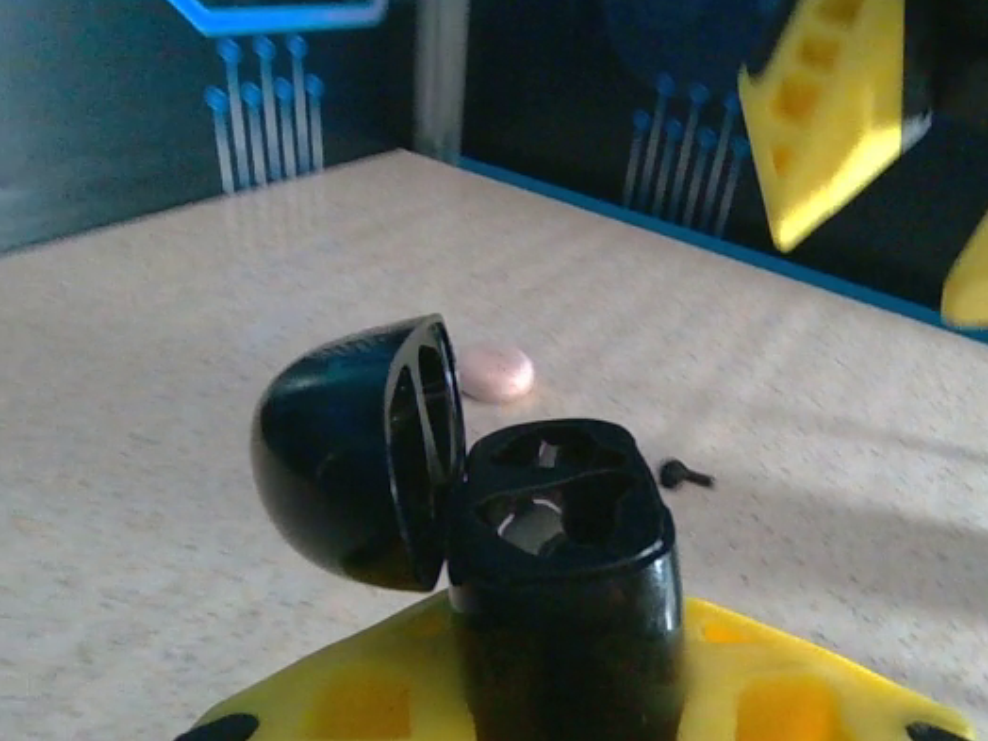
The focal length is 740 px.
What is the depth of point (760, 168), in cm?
17.2
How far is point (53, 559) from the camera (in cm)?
31.5
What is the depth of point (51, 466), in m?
0.36
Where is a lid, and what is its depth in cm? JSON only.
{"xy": [357, 432], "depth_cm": 6.4}
